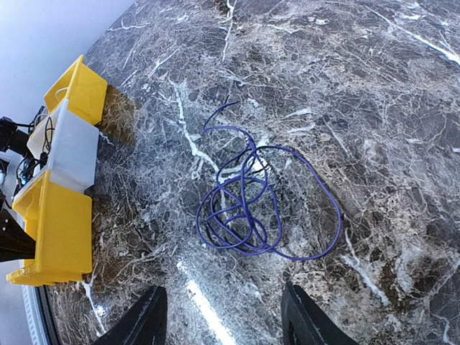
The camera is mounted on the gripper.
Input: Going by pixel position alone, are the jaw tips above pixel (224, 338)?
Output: Yes.
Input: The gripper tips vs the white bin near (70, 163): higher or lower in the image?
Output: The gripper tips are lower in the image.
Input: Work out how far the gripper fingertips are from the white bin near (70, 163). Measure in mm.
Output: It's 281 millimetres.
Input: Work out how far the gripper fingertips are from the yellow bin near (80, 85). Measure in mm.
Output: It's 391 millimetres.
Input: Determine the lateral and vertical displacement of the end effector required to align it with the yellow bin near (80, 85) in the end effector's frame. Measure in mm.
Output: The gripper should go 235 millimetres left and 69 millimetres up.
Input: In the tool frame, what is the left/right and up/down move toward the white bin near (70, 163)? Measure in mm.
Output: To center the white bin near (70, 163) on the tool axis, the gripper moves 201 millimetres left and 22 millimetres down.
